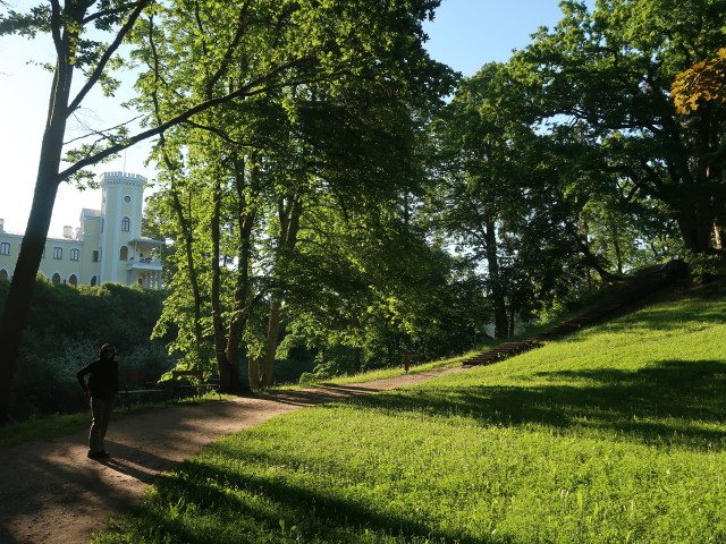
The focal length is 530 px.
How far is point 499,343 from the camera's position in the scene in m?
25.7

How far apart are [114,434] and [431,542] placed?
24.6 feet

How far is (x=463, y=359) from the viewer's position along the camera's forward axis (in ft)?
77.3

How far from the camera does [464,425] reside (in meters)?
9.29

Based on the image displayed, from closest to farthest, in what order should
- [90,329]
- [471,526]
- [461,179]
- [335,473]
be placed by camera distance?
[471,526] → [335,473] → [461,179] → [90,329]

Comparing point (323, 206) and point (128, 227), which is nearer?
point (323, 206)

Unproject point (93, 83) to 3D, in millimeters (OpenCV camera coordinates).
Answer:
(-6021, -4221, 11938)

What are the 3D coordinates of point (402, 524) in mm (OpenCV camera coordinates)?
(345, 2228, 4715)

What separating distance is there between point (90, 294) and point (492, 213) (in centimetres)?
3340

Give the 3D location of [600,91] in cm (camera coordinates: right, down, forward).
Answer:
(1034, -788, 2325)

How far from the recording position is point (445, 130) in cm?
2520

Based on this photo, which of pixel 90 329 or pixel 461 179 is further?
pixel 90 329

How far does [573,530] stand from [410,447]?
340 centimetres

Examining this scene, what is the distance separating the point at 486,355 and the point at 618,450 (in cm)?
1492

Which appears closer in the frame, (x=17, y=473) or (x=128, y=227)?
(x=17, y=473)

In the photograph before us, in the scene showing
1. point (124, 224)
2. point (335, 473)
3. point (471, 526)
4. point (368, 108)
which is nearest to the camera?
point (471, 526)

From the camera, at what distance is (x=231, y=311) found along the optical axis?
59.6 feet

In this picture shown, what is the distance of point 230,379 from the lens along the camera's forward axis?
17031mm

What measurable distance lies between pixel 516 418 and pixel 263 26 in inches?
459

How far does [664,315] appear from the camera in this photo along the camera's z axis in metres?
21.0

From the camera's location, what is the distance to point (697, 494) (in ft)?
17.6

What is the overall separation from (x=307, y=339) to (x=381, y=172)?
1416 cm

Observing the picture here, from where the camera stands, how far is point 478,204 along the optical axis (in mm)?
31266
